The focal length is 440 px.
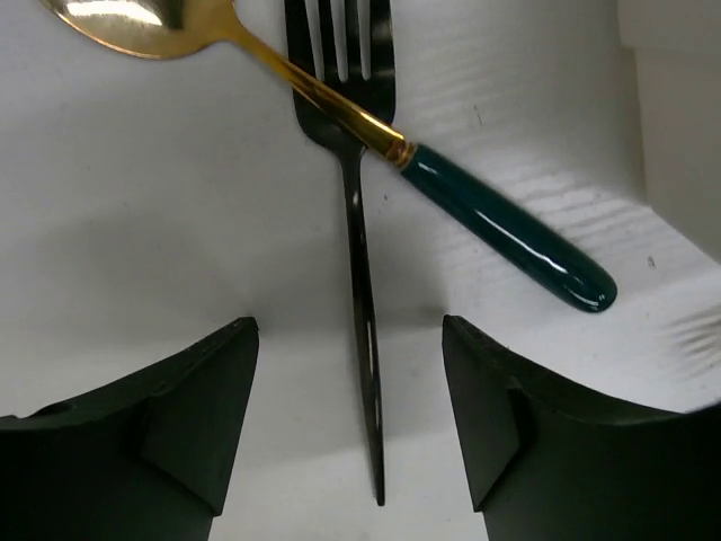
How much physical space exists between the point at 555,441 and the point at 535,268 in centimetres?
8.4

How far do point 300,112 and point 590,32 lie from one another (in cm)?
7.8

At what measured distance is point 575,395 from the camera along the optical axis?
0.256ft

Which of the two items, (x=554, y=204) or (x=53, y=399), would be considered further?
(x=53, y=399)

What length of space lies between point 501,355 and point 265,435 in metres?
0.11

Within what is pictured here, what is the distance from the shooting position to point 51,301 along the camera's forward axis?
14.2 centimetres

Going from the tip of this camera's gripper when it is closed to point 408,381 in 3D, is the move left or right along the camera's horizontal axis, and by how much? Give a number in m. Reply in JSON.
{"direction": "right", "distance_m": 0.023}

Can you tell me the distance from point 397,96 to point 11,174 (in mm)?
109

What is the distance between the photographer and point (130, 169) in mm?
123

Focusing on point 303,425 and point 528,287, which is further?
point 303,425

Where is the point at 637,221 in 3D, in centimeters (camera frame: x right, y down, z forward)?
(8.7, -1.8, 13.8)

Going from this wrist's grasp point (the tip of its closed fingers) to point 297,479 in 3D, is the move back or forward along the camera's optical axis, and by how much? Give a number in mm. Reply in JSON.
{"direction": "forward", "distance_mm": 41}

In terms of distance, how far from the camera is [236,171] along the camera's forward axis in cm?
12.5

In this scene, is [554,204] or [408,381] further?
[408,381]

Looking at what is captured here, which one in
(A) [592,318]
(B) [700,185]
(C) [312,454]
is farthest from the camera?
(C) [312,454]

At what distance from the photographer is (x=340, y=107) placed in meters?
0.12

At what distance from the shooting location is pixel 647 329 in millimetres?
160

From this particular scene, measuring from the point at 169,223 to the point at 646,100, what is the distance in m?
0.14

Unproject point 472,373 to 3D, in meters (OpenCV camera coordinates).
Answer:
(0.026, 0.023, 0.104)

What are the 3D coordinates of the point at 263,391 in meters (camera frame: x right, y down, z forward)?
(-0.038, 0.043, 0.165)

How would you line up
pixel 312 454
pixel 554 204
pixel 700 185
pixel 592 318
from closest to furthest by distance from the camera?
pixel 700 185, pixel 554 204, pixel 592 318, pixel 312 454

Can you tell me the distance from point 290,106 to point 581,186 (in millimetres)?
88

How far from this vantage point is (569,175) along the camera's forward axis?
130 mm

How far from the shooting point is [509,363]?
0.316ft

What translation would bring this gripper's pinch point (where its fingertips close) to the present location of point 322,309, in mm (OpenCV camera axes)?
(-8, -5, -1)

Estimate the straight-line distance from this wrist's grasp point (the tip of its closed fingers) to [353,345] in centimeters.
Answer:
1.1

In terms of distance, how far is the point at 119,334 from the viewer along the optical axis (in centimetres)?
14.9
